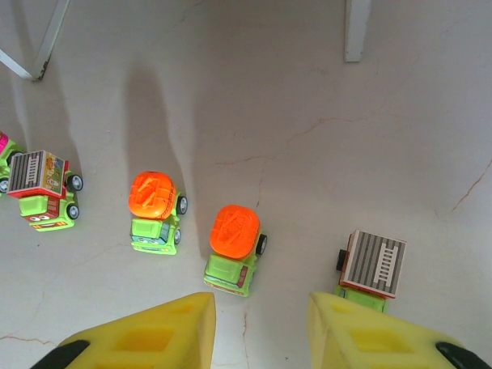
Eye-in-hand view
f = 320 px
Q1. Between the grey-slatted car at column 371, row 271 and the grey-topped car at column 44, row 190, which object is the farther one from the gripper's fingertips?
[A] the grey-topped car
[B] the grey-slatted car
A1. [A] the grey-topped car

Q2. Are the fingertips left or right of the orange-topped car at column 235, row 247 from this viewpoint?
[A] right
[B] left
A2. [A] right

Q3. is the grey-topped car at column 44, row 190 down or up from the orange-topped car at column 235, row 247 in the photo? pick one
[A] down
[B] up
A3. [B] up

